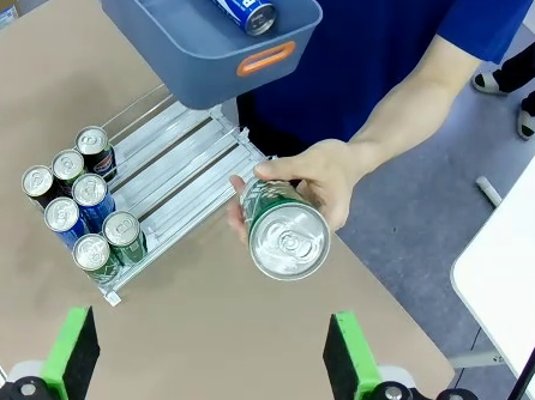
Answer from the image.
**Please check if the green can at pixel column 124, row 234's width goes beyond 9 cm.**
nope

